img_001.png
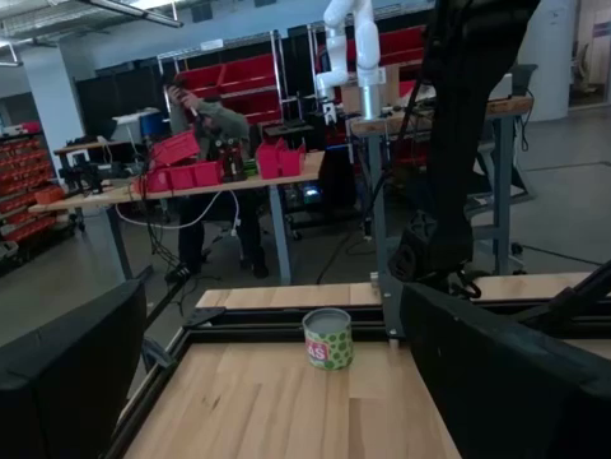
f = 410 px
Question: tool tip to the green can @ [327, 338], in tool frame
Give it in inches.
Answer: Measured from the fingertips in the gripper frame, the green can @ [327, 338] lies 4 inches right, 10 inches down and 14 inches forward.

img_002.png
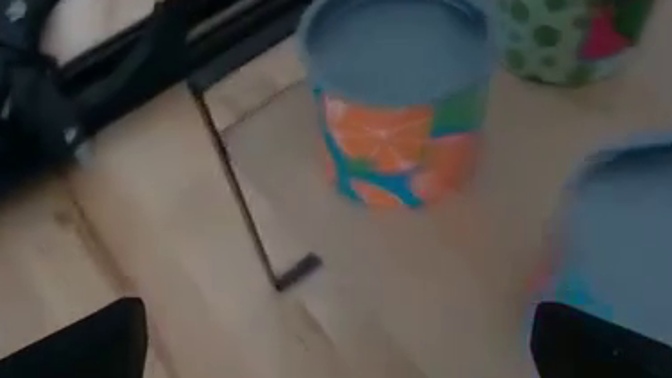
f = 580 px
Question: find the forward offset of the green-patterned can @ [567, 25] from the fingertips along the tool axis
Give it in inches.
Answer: The green-patterned can @ [567, 25] lies ahead of the gripper tips, along the gripper axis, by 5 inches.

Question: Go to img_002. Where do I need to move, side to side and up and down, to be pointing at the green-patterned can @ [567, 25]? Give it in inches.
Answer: Lining the jaws up with the green-patterned can @ [567, 25] requires a translation of 3 inches right and 2 inches up.

